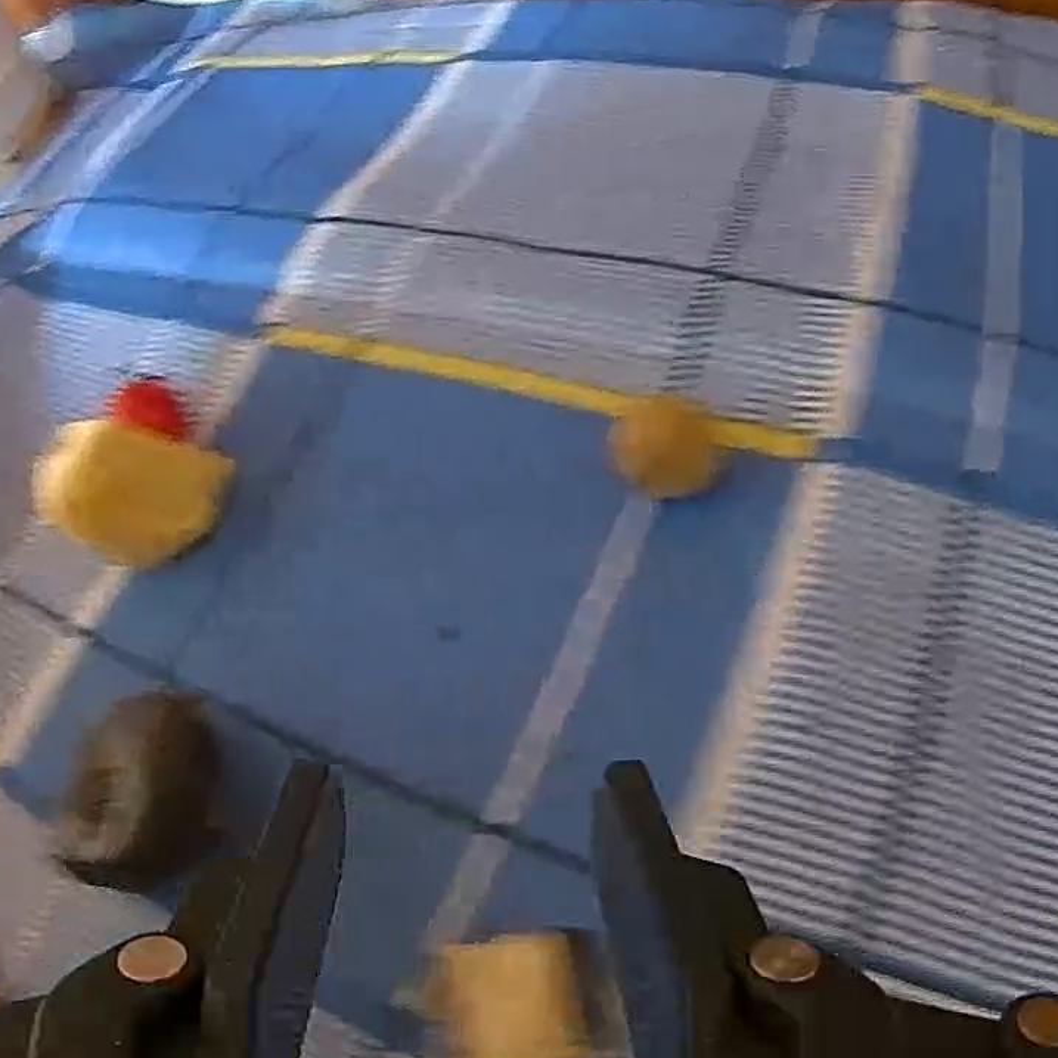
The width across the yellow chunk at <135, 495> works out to 3.5 centimetres.
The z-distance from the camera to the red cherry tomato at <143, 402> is 25.0 centimetres.
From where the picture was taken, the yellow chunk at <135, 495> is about 22.2 centimetres away.
